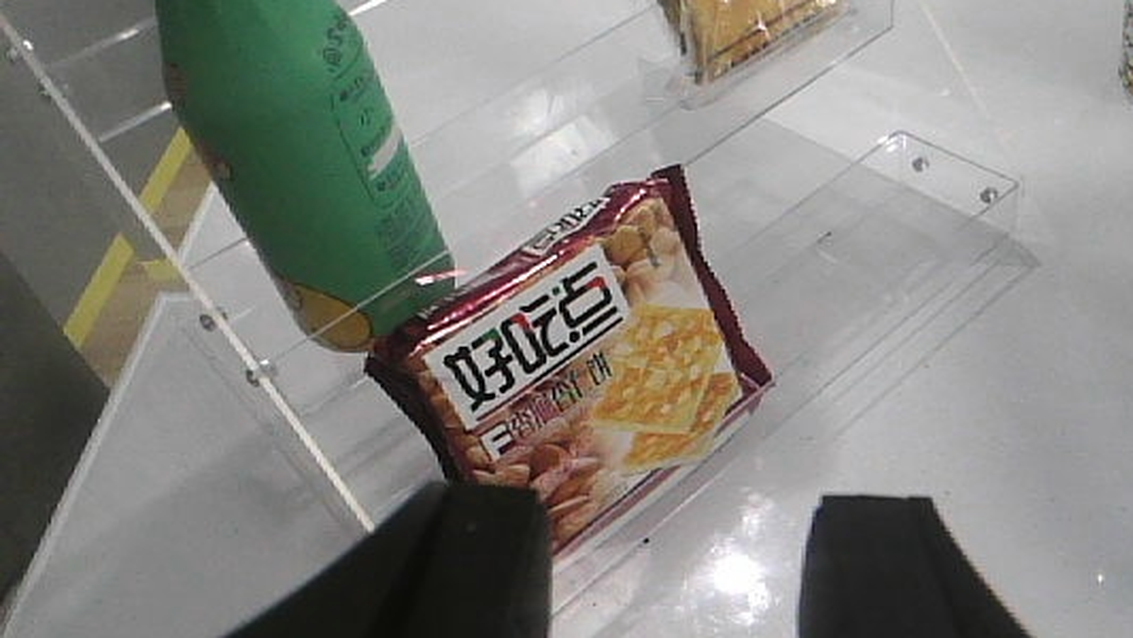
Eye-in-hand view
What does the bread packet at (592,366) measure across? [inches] Close to 5.4 in.
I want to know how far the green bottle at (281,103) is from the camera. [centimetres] 33.5 cm, roughly.
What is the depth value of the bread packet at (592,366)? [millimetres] Looks like 410 mm.
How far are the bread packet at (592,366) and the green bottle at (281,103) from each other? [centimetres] roughly 14.8 cm
